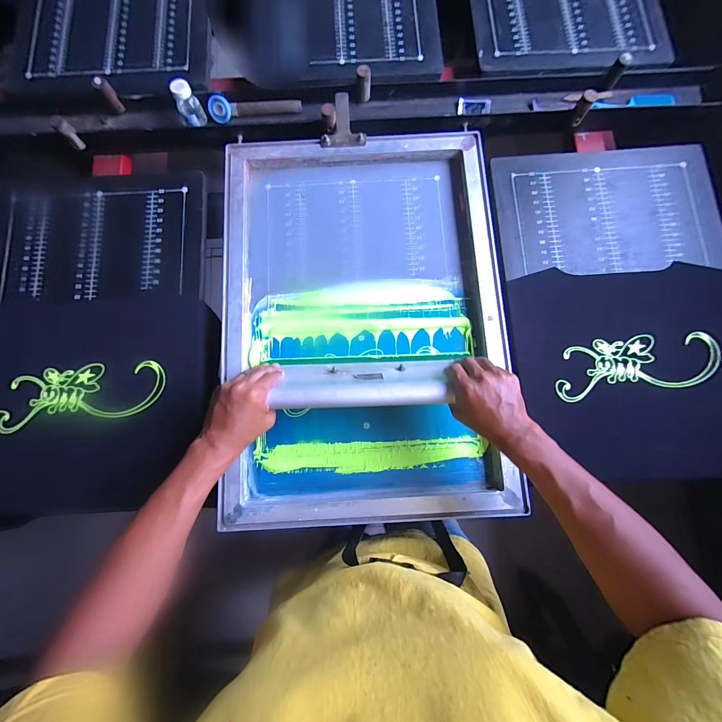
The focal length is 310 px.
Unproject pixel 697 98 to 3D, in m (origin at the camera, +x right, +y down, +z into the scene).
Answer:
(0.640, -0.499, 0.601)

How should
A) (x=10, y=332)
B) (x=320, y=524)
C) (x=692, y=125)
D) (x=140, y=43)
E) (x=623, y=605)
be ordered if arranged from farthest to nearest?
(x=692, y=125) → (x=140, y=43) → (x=10, y=332) → (x=320, y=524) → (x=623, y=605)

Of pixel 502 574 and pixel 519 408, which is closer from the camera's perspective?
pixel 519 408

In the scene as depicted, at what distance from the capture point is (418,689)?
207 mm

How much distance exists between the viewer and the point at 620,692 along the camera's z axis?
0.813 feet

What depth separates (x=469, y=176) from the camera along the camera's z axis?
1.833ft

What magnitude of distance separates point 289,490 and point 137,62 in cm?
87.2

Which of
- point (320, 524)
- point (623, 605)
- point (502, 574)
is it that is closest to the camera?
point (623, 605)

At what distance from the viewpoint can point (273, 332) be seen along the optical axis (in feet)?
1.778

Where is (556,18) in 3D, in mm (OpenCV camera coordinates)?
(395, -694, 639)

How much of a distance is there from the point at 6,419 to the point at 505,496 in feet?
2.618

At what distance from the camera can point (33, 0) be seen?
647 mm

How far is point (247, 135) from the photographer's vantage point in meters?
0.600

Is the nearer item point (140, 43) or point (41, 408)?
point (41, 408)

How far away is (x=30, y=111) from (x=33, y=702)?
38.81 inches

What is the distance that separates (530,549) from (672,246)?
1099mm

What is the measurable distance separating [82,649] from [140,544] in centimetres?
8.6

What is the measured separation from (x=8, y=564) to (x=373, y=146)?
203.0 cm

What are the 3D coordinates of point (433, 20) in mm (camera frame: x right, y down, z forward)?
(147, -689, 638)

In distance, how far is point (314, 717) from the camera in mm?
196

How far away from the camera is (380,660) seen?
23.0cm

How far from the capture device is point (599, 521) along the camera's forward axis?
0.330 metres

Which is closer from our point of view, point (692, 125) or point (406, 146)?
point (406, 146)
